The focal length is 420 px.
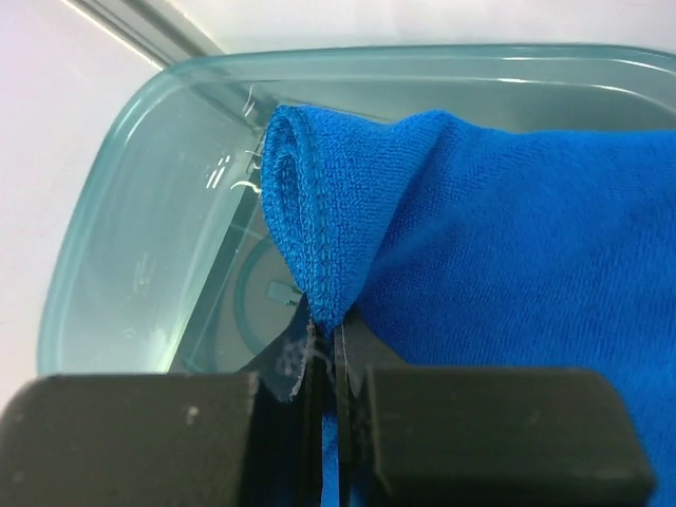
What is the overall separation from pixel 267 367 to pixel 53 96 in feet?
0.868

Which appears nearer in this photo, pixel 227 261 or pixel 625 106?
pixel 625 106

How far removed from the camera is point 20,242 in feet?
0.871

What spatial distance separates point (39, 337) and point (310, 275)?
0.265 metres

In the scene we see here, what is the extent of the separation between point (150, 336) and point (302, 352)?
0.261 meters

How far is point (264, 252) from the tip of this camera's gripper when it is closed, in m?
0.158

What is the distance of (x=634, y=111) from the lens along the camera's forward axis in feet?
0.481

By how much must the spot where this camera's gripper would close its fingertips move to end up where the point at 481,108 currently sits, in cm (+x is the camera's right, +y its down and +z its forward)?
(7.0, -8.7, 4.3)

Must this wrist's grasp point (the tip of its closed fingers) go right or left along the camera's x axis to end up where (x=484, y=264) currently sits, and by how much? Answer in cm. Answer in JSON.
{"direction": "right", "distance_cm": 5.1}

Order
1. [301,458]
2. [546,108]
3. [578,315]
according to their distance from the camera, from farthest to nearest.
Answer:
1. [546,108]
2. [578,315]
3. [301,458]

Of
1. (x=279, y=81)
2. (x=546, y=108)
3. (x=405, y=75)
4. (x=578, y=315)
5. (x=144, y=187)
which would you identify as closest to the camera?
(x=578, y=315)

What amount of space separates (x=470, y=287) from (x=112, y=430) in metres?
0.121

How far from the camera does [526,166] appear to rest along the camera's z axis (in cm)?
13.6

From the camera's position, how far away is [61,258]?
0.283 metres

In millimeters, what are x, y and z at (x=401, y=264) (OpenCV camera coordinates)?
(20, 3, 134)

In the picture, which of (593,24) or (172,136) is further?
(172,136)

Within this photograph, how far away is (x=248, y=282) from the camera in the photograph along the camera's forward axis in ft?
0.981

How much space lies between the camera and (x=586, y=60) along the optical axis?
14.9 centimetres

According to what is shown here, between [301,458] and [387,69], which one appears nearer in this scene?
[301,458]

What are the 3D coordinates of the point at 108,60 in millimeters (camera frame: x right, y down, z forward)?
(-153, -129, 271)

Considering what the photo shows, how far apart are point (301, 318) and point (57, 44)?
250mm

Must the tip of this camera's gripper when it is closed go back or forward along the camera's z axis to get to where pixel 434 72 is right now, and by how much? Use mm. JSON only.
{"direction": "forward", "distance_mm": 40}

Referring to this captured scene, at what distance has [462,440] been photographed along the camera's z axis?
0.031 metres

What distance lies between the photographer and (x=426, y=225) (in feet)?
0.438

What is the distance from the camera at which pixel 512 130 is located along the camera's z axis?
19.5 cm

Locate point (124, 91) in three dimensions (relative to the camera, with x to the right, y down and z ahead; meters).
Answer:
(-0.149, -0.114, 0.285)

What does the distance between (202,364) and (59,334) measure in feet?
0.315
